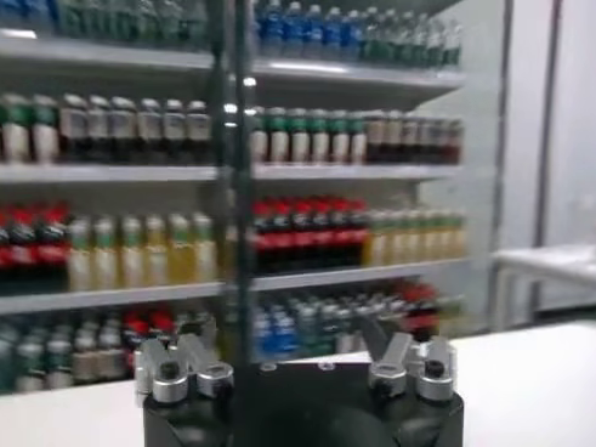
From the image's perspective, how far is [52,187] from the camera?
131.6 centimetres

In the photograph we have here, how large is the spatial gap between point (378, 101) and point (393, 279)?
0.741 meters

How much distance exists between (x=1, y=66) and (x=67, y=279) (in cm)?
65.9

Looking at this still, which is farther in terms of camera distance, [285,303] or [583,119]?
[583,119]

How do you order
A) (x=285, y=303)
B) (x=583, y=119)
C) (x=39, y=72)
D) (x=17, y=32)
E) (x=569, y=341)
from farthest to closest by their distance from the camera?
(x=583, y=119), (x=285, y=303), (x=39, y=72), (x=17, y=32), (x=569, y=341)

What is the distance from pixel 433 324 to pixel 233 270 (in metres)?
0.841

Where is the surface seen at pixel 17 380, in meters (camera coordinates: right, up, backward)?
(-0.795, -0.446, -1.059)

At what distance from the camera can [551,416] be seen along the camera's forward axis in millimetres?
465

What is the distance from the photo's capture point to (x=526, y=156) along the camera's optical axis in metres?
2.552

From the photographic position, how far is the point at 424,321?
1.548 meters

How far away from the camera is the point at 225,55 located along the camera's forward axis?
111.2 centimetres

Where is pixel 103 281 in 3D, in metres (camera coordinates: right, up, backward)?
(-0.574, -0.170, -1.136)

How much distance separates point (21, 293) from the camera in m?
1.057

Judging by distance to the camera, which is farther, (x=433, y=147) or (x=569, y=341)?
(x=433, y=147)

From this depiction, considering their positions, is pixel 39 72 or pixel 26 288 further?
pixel 39 72

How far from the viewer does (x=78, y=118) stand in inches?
43.36

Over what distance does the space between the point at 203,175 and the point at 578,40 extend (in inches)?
101.74

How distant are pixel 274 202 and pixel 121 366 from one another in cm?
72.6

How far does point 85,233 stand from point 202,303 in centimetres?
49.3

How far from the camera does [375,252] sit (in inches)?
58.11

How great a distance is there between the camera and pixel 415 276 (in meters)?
1.745

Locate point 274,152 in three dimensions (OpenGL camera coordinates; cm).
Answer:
(-7.9, 23.5, -133.7)

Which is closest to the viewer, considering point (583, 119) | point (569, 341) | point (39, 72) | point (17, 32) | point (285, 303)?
point (569, 341)
